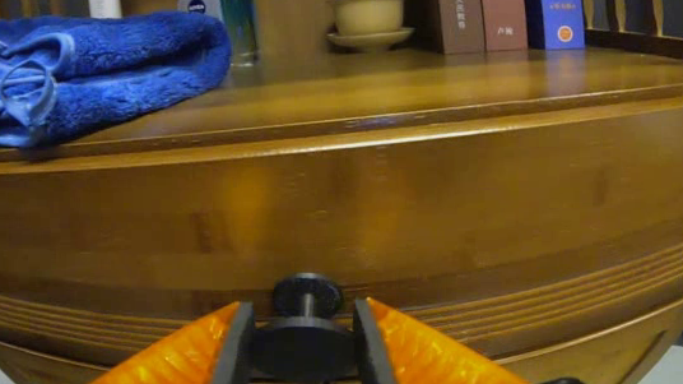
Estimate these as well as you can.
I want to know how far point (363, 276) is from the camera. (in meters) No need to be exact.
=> 0.15 m
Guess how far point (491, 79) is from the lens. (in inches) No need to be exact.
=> 8 in
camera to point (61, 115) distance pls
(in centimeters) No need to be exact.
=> 14 cm
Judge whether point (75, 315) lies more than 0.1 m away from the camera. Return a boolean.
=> True
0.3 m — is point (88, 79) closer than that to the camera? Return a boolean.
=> True
